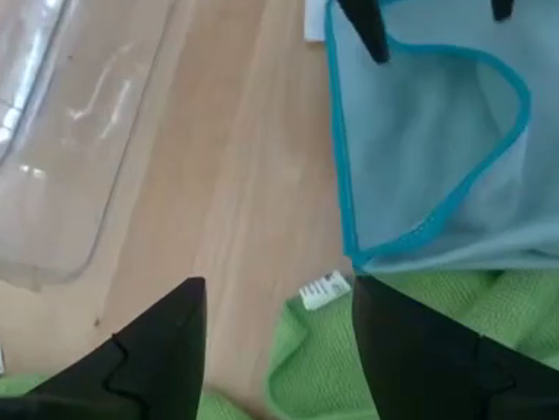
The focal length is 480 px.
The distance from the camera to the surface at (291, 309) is 222 millimetres.
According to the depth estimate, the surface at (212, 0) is 296 millimetres from the camera.
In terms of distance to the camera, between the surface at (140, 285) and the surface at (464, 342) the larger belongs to the surface at (140, 285).
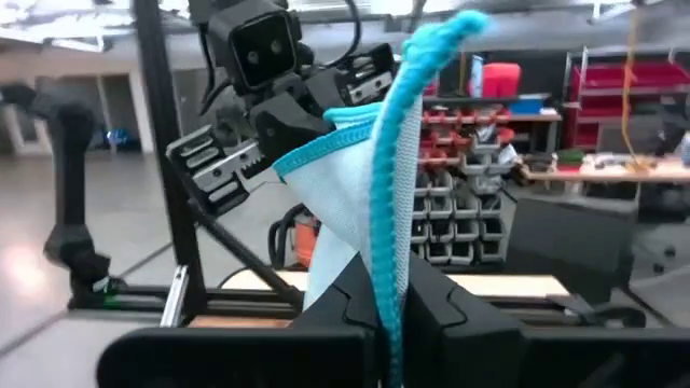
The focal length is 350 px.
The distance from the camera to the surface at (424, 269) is 83 millimetres.
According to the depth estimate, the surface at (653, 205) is 2476 millimetres from the camera.
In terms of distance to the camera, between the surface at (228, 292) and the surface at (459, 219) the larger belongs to the surface at (459, 219).
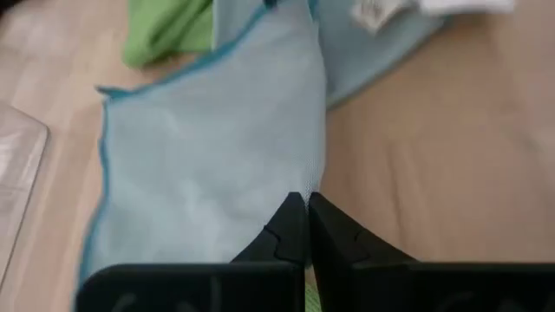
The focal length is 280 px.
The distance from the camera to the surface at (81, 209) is 243 millimetres.
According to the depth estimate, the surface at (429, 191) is 146 millimetres from the camera.
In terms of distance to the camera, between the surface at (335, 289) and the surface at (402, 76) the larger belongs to the surface at (402, 76).
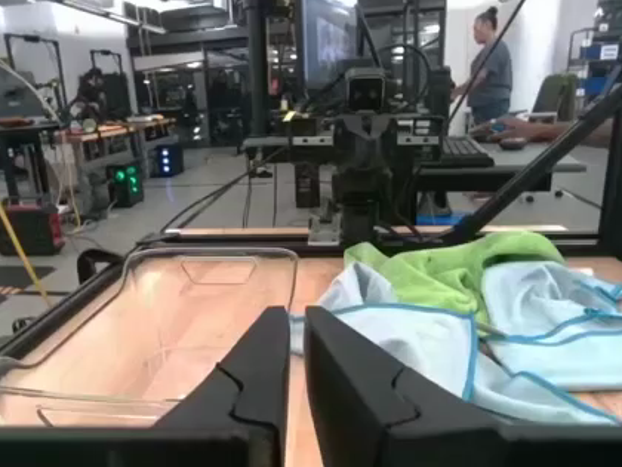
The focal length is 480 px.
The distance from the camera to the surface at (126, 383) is 435 millimetres.
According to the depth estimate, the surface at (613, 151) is 713 millimetres from the camera.
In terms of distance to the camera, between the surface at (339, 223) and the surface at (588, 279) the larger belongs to the surface at (339, 223).
